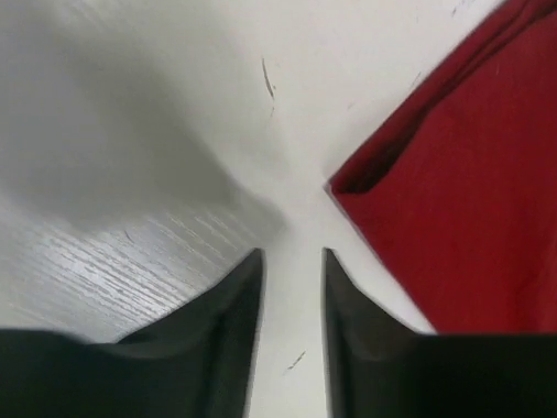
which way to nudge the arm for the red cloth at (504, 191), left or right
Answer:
right
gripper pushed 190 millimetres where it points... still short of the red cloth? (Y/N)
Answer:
N
